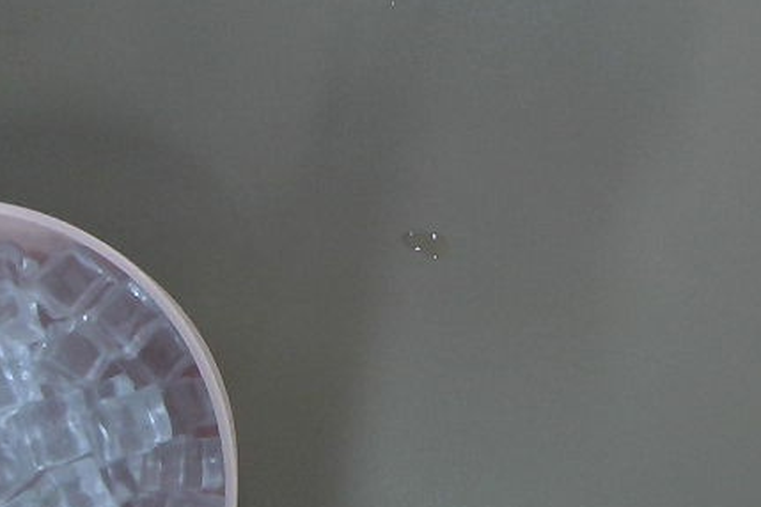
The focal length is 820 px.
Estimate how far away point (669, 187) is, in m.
0.39
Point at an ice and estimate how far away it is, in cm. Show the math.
Pixel: (133, 422)
Opposite edges: (122, 396), (139, 452)
Apparent size = sqrt((139 - 122)^2 + (452 - 396)^2) = 59 px
Physical size: about 2.2 cm
Distance from the camera = focal length * physical size / apparent size = 820 * 2.2 / 59 = 30.6 cm
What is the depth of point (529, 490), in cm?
37.2
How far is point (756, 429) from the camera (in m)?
0.38
